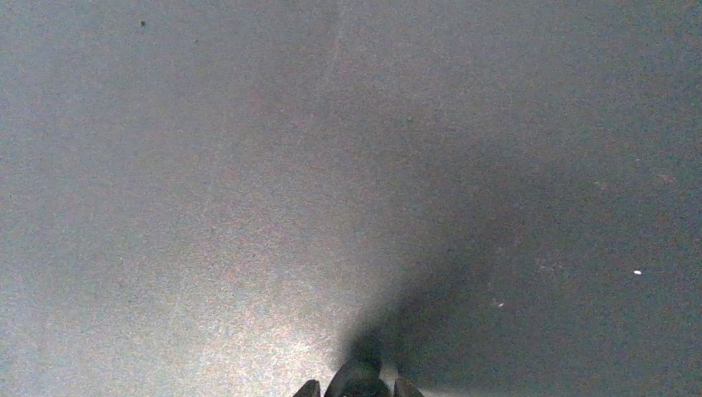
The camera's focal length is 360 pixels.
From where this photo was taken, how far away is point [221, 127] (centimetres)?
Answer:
13.5
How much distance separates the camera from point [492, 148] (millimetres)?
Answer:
112
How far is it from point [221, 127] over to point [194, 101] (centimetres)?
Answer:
1.6
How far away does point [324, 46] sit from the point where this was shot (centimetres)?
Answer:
12.6
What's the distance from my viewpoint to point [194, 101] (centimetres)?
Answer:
13.8
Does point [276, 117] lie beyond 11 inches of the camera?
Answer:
no
